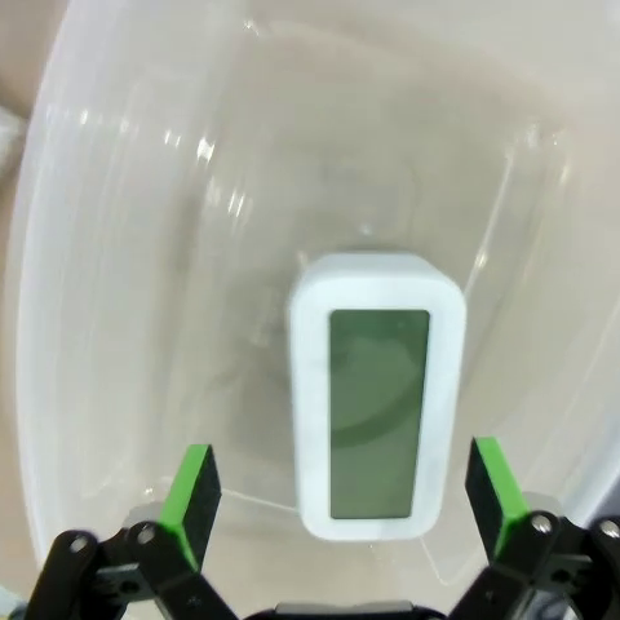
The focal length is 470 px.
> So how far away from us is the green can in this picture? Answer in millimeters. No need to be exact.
I can't find the green can in this picture.
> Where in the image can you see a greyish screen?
[377, 394]
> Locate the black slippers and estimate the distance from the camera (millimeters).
I'd need a view that shows the black slippers, and this one doesn't.
